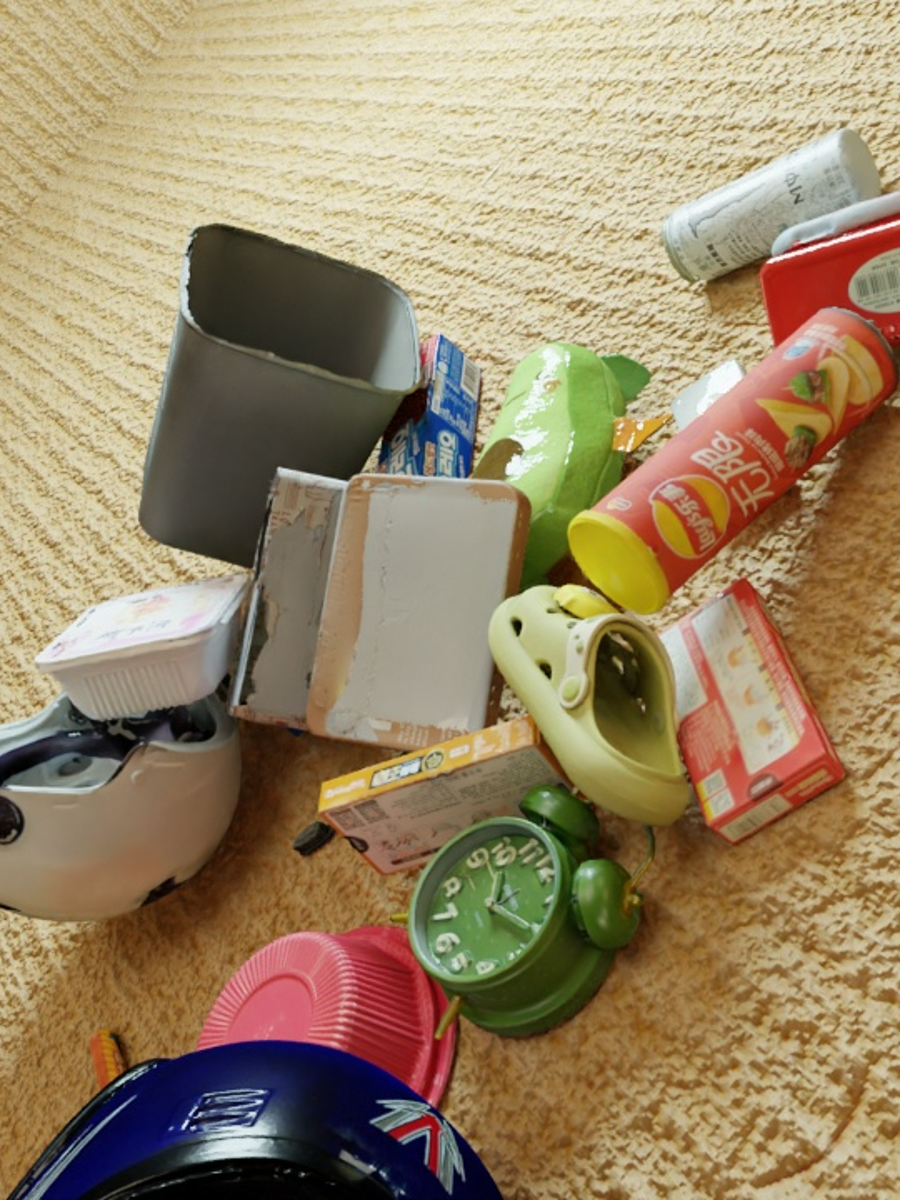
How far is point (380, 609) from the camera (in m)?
0.97
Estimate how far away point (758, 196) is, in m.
1.06
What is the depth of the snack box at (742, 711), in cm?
85.8
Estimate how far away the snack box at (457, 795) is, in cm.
92.5
